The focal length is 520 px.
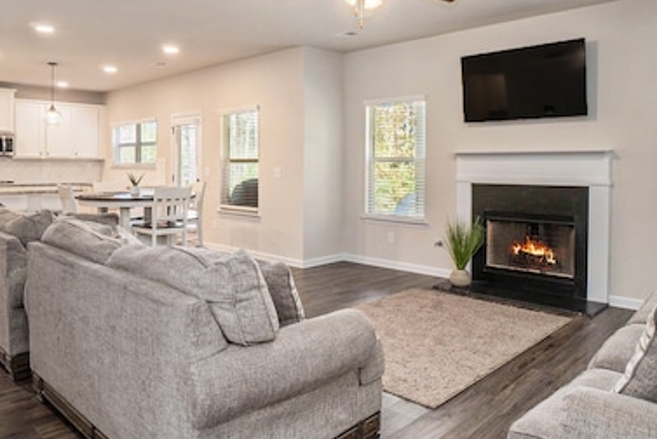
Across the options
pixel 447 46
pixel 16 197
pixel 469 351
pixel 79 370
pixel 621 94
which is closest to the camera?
pixel 79 370

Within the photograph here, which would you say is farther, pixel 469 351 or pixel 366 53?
pixel 366 53

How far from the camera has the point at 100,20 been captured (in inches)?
203

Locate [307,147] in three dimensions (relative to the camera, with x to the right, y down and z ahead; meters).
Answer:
(-0.26, -0.92, 6.43)

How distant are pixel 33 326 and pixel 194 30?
3.79m

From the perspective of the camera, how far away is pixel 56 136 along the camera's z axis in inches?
384

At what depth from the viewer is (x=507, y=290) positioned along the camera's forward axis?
5.47 metres

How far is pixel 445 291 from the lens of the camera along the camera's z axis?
5381mm

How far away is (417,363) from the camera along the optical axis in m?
3.51

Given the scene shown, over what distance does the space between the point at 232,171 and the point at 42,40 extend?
293 centimetres

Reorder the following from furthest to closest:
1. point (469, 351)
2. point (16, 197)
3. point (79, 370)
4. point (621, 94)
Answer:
point (16, 197)
point (621, 94)
point (469, 351)
point (79, 370)

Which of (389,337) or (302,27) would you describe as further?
(302,27)

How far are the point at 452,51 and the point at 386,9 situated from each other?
4.17 feet

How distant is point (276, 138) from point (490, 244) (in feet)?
9.73

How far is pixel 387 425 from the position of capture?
8.99 ft

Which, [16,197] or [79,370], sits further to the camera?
[16,197]

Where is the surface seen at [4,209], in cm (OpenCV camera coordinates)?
(-234, -8, 374)

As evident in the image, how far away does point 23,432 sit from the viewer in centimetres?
261

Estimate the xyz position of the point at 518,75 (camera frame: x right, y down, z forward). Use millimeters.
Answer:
(1950, -1488, 5244)

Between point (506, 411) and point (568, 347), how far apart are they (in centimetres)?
123

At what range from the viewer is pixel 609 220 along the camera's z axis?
16.1 ft

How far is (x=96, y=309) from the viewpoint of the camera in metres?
2.22

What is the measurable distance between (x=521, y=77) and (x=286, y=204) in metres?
3.19
